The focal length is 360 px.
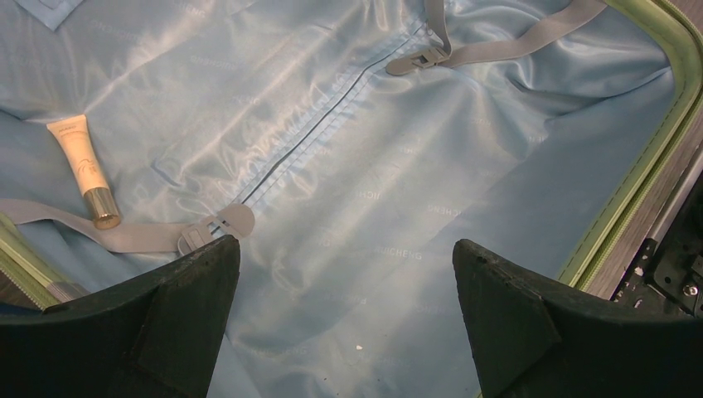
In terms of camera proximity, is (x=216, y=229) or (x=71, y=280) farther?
(x=216, y=229)

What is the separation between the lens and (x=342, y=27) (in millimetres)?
346

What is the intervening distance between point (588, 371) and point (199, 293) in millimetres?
99

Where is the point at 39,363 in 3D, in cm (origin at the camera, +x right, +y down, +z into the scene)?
(-4.8, 2.5, 5.4)

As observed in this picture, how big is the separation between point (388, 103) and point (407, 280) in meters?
0.17

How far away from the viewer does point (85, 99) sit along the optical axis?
12.51 inches

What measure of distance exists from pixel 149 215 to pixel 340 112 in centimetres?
18.9

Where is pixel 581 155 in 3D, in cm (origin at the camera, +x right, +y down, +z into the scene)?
(20.3, -4.0, 31.2)

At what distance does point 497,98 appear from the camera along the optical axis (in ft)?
1.14

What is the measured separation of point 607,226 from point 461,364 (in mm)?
157

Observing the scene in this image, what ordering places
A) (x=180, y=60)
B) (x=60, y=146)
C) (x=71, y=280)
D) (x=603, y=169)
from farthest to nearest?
(x=180, y=60) → (x=60, y=146) → (x=603, y=169) → (x=71, y=280)

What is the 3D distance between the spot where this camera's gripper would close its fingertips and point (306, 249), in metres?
0.16

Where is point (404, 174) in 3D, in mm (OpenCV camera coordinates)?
(48, -24, 325)

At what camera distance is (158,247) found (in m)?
0.29

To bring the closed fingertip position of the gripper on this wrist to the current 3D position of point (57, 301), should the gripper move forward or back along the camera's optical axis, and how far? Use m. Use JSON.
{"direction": "forward", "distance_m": 0.033}

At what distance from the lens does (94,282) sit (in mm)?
215

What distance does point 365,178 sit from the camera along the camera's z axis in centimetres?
32.2

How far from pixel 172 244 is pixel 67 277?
0.09 m

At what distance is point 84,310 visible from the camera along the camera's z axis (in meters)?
0.07

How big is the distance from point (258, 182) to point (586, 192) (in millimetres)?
269

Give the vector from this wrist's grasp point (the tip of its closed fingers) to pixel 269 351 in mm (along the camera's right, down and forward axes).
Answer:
(-61, 99, 129)

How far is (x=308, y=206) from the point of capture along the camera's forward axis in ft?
1.05

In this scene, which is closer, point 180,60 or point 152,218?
point 152,218

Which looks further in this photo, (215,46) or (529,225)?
(215,46)

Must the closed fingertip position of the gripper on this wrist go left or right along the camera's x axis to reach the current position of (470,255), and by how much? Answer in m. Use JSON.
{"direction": "right", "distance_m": 0.044}

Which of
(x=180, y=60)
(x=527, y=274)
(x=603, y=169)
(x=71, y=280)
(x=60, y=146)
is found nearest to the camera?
(x=527, y=274)

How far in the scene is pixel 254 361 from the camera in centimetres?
27.0
